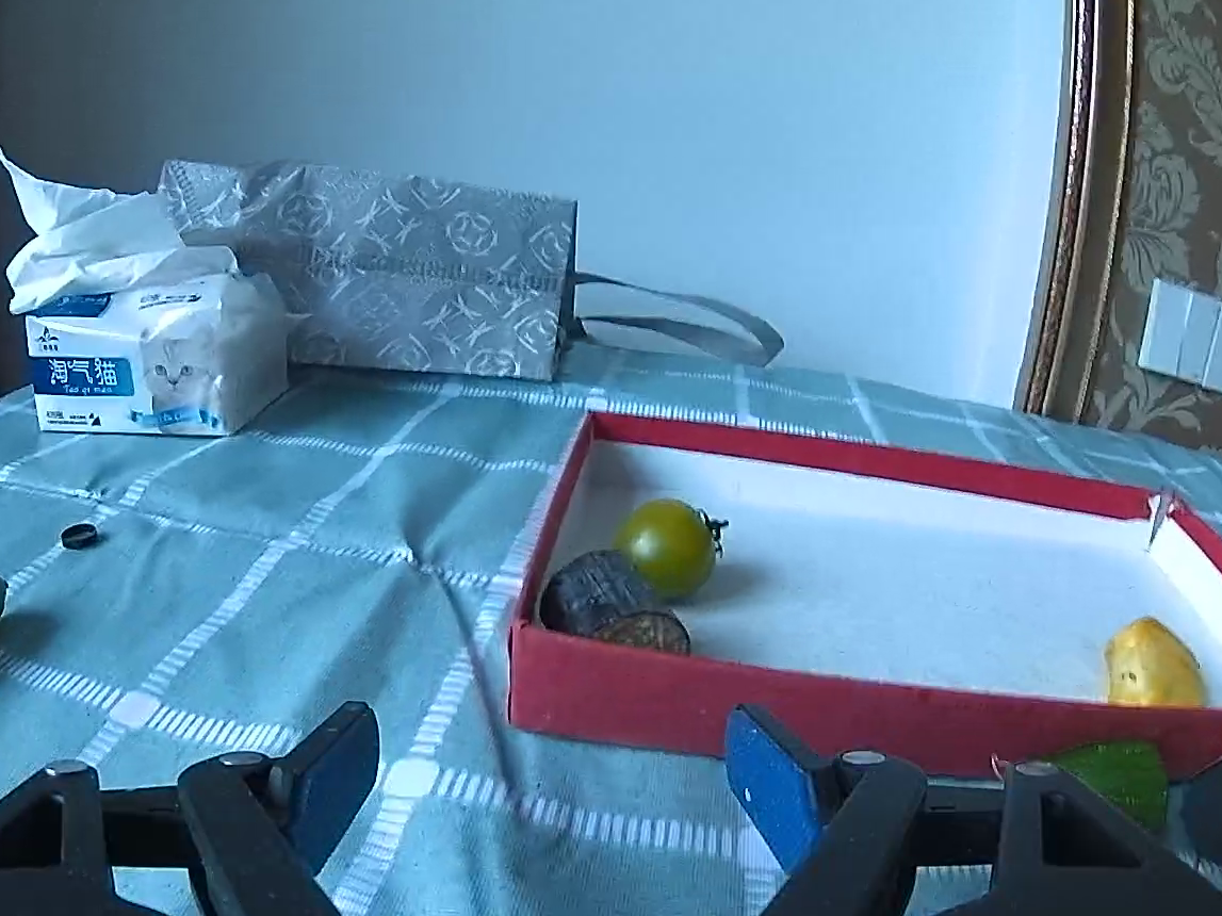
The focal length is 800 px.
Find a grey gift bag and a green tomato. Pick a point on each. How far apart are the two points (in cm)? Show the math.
Grey gift bag: at (393, 271), depth ≈ 48.6 cm
Green tomato: at (671, 540), depth ≈ 26.8 cm
Difference in the image plane ≈ 22.0 cm
Depth difference = 48.6 − 26.8 = 21.8 cm
Straight-line distance = √(difference in the image plane² + depth difference²) = √(22.0² + 21.8²) = 31.0 cm
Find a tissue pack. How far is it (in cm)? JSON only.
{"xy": [180, 357], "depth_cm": 36.9}
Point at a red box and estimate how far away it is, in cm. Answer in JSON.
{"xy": [921, 569], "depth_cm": 31.3}
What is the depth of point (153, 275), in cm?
37.4
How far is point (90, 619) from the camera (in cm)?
24.3
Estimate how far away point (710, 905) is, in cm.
16.7
